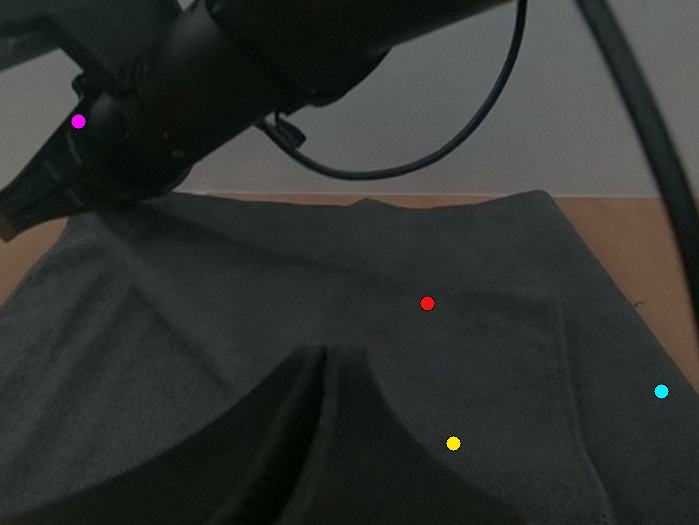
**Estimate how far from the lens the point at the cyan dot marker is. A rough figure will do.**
around 0.30 meters

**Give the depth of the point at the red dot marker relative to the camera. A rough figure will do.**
around 0.36 meters

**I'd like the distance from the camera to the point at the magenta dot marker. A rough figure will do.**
around 0.29 meters

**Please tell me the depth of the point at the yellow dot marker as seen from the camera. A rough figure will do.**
around 0.28 meters

